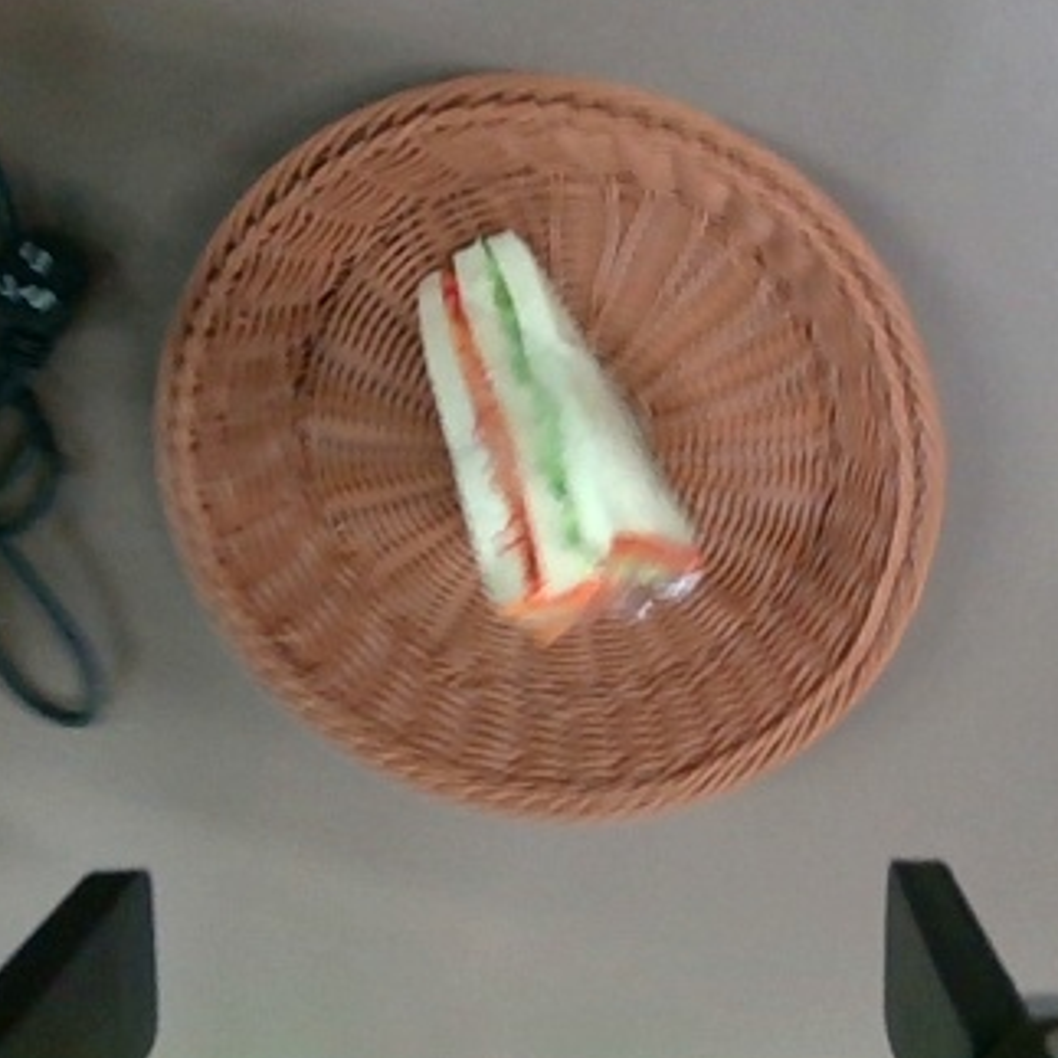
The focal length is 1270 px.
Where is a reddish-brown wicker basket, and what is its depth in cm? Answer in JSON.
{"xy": [732, 299], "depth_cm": 49.1}
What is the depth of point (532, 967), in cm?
59.8
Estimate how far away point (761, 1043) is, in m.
0.601
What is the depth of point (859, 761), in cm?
55.7
